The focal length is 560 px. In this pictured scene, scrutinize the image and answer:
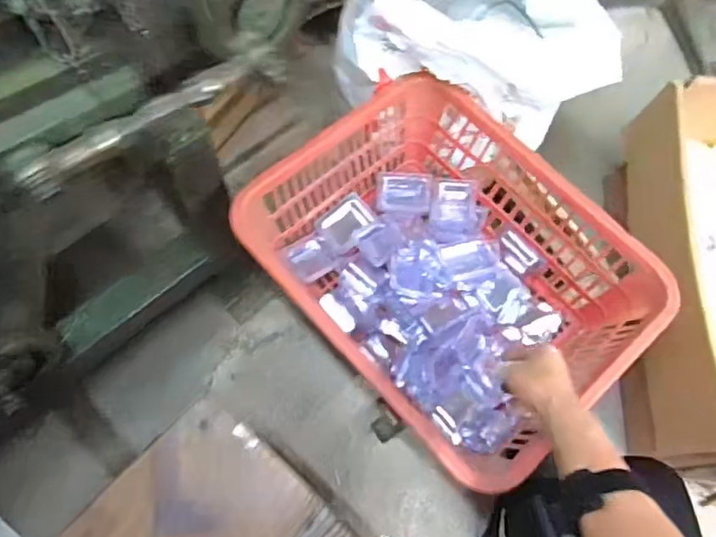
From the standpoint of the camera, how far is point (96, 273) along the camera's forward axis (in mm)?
1161

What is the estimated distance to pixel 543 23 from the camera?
2.761ft

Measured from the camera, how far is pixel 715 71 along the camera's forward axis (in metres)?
1.334

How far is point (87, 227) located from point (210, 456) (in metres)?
0.812

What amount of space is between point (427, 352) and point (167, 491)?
383 mm

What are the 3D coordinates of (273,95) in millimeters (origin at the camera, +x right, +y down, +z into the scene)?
(-182, -371, 1192)

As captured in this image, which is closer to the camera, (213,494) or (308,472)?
(213,494)

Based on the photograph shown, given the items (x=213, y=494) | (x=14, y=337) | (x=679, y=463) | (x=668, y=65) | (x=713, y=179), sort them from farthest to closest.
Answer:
1. (x=668, y=65)
2. (x=713, y=179)
3. (x=679, y=463)
4. (x=14, y=337)
5. (x=213, y=494)

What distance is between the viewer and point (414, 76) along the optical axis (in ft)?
2.627

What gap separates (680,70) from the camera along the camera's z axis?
139.1 cm

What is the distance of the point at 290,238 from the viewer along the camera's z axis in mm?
818

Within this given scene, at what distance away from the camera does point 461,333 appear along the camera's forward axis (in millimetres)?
770

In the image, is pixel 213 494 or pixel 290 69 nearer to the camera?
pixel 213 494

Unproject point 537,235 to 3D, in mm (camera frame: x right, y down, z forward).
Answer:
(276, -50, 855)

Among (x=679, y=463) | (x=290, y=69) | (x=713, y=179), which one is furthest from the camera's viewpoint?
(x=290, y=69)

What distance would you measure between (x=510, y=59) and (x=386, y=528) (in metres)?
0.783

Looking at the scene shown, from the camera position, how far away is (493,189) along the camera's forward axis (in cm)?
85.0

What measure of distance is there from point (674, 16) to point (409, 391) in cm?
128.4

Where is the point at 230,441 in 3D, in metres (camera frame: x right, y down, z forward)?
(-0.116, 0.158, 0.508)

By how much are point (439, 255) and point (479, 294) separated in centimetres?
8.4

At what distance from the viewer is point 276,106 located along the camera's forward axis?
4.193ft

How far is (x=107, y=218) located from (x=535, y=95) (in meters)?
0.874

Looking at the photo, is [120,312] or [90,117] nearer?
[90,117]
